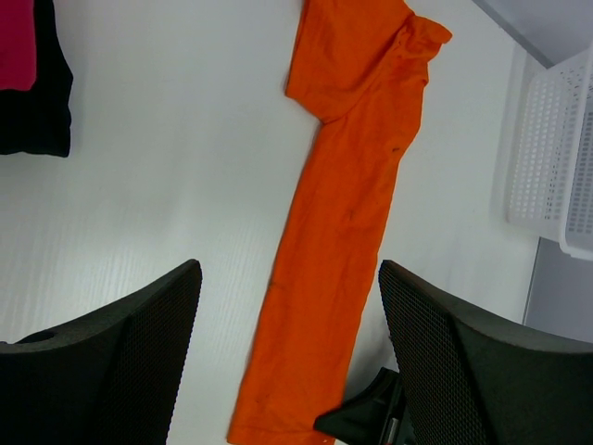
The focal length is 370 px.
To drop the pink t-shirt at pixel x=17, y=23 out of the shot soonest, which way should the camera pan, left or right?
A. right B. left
A. right
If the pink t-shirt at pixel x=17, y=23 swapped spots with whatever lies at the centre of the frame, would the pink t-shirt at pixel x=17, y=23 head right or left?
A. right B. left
A. right
